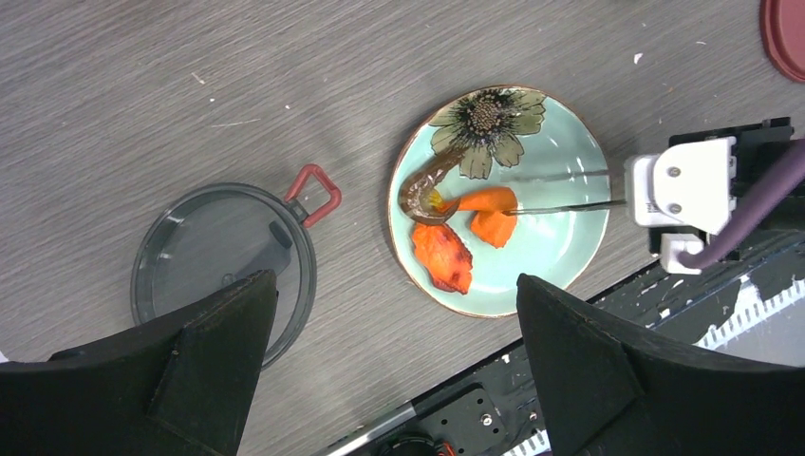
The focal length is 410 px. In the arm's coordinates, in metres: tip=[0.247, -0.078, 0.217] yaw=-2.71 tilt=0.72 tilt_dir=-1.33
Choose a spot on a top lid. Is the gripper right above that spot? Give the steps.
Top lid: at (230, 233)
Spot straight below the gripper: (358, 212)
Offset right in the picture ≈ -0.104 m
Offset up in the picture ≈ -0.015 m
Picture right, in the arm's axes = (cos(yaw), sin(yaw)) = (cos(-2.71), sin(-2.71)) = (-0.908, -0.418)
Picture up, in the arm's axes = (-sin(yaw), cos(yaw)) = (0.418, -0.908)
Move = offset right × picture right + offset up × picture up = -0.104 × (-0.908, -0.418) + (-0.015) × (0.418, -0.908) = (0.088, 0.057) m
Goal = tip + move = (0.247, -0.078) + (0.088, 0.057) = (0.335, -0.021) m
Length of the move = √(0.088² + 0.057²) = 0.105 m
Lined up (within 0.02 m)? 0.105 ≥ 0.02, so no
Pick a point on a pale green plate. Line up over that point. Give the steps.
Pale green plate: at (549, 251)
Spot straight below the gripper: (358, 212)
Offset right in the picture ≈ 0.173 m
Offset up in the picture ≈ -0.038 m
Picture right, in the arm's axes = (cos(yaw), sin(yaw)) = (cos(-2.71), sin(-2.71)) = (-0.908, -0.418)
Picture up, in the arm's axes = (-sin(yaw), cos(yaw)) = (0.418, -0.908)
Move = offset right × picture right + offset up × picture up = 0.173 × (-0.908, -0.418) + (-0.038) × (0.418, -0.908) = (-0.173, -0.038) m
Goal = tip + move = (0.247, -0.078) + (-0.173, -0.038) = (0.074, -0.116) m
Length of the move = √((-0.173)² + (-0.038)²) = 0.177 m
Already lined up (within 0.02 m)? 0.177 ≥ 0.02, so no
